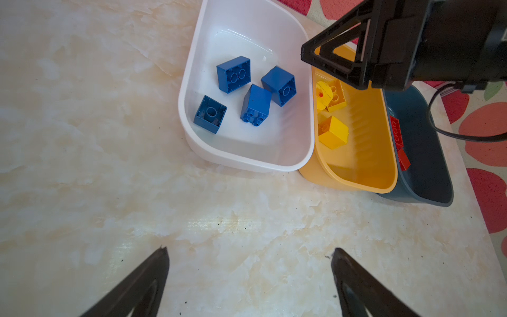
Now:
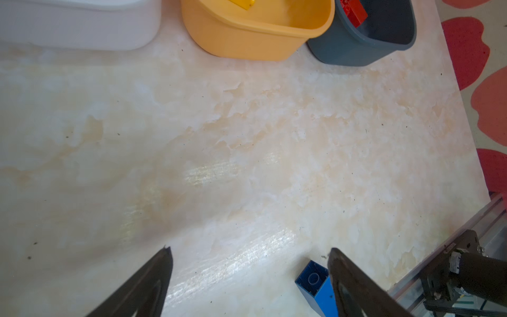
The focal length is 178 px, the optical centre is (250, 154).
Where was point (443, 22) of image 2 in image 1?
[468, 168]
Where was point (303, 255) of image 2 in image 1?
out of view
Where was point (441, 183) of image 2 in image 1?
out of view
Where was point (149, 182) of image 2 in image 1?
[256, 270]
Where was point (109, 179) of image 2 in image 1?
[234, 262]
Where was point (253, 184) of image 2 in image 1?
[321, 290]
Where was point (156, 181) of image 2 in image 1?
[260, 271]
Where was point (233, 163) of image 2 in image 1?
[309, 268]
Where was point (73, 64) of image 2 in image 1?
[231, 175]
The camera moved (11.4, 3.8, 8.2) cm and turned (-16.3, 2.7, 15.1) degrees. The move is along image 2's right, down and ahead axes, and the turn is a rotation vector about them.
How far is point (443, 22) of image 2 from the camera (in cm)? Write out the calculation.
In image 1: (468, 168)
Lens distortion: small, but non-square pixels can throw off triangulation
Depth by eye: about 49.3 cm
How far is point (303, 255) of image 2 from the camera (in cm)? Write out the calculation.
In image 1: out of view, so can't triangulate
Depth by eye: about 21.3 cm
